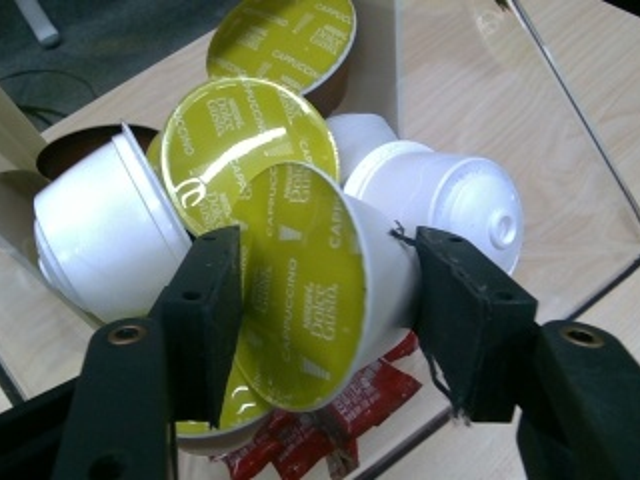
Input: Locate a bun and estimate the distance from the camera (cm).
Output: I can't spot any bun.
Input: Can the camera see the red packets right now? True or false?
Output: true
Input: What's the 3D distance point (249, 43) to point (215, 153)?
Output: Estimated: 5.7 centimeters.
